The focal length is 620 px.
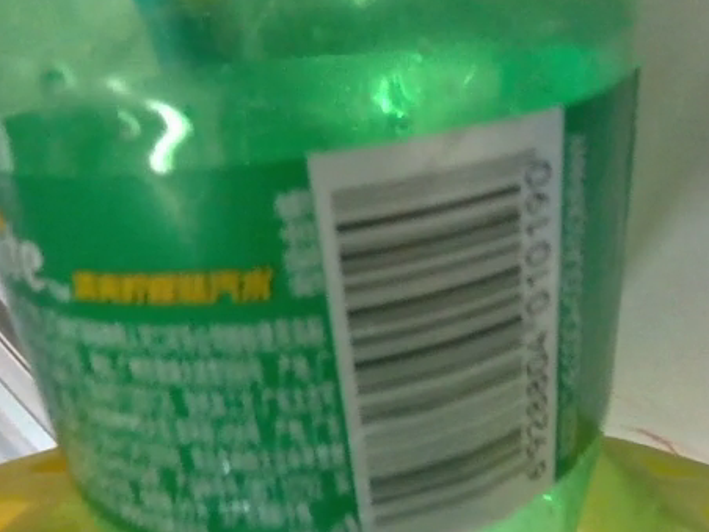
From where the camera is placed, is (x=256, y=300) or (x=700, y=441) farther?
(x=700, y=441)

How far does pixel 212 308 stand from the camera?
0.160 feet

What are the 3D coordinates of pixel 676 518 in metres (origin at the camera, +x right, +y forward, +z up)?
(0.035, 0.068, -0.028)

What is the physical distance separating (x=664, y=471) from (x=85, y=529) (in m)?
0.071

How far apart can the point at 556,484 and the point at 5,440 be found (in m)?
0.144

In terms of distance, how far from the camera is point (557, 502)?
0.066 m

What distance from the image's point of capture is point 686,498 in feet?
0.236

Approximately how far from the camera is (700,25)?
2.82 inches

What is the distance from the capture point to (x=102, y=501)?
0.210 ft

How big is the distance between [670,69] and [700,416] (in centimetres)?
5.5

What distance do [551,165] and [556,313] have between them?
0.56 inches

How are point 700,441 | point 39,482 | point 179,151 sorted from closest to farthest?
point 179,151
point 39,482
point 700,441

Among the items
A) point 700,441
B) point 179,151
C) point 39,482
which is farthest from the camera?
point 700,441

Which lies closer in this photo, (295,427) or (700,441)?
(295,427)

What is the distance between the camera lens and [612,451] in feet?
0.280

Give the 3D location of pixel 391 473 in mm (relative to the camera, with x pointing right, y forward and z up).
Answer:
(3, 56, -18)

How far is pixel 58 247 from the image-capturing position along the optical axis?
0.166 ft

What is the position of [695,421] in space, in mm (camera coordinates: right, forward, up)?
(54, 97, -24)

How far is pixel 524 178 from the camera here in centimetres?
5.1

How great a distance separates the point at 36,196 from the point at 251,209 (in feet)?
0.060

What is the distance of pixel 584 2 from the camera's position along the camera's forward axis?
72 mm

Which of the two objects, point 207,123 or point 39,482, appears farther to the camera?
point 39,482
